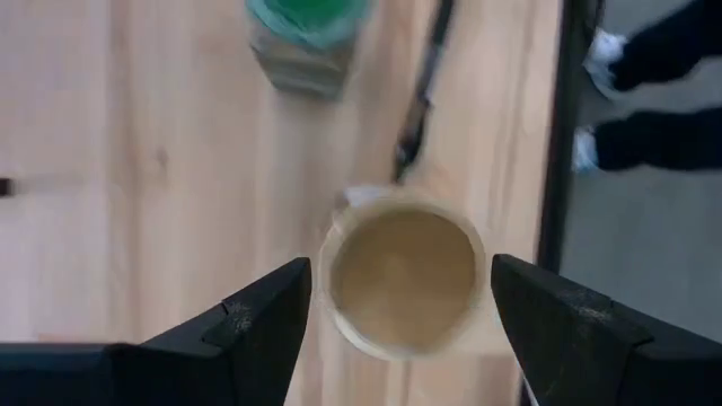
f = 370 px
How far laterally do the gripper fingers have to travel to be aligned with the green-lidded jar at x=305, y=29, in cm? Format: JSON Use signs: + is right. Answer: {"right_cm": -2.9}
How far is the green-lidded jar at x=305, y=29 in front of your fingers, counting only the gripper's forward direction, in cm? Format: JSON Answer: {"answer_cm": 3.3}
